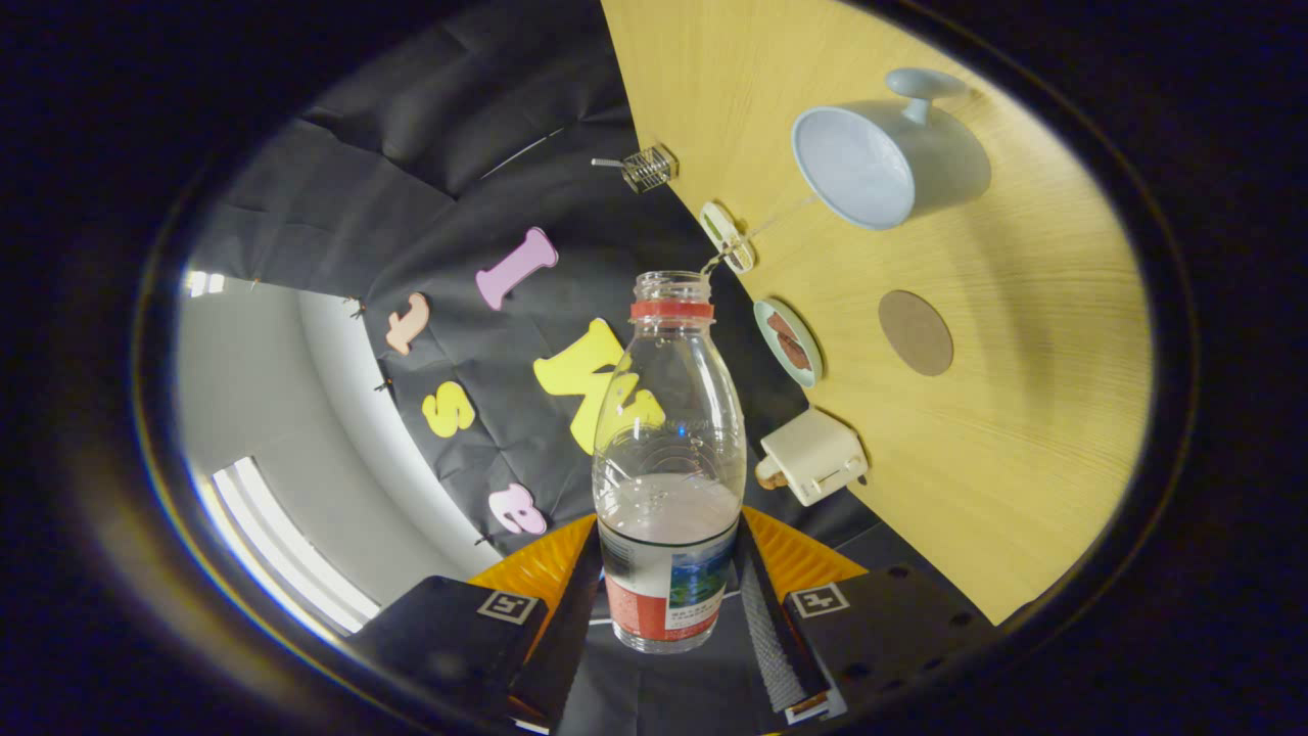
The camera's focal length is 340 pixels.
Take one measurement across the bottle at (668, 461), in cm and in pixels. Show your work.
Real size ≈ 5.1 cm
Edges: (594, 457), (745, 466)
Size in pixels = √((745 - 594)² + (466 - 457)²) = 151 px
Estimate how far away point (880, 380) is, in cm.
37.0
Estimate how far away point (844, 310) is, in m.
0.37
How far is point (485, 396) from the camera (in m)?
1.06
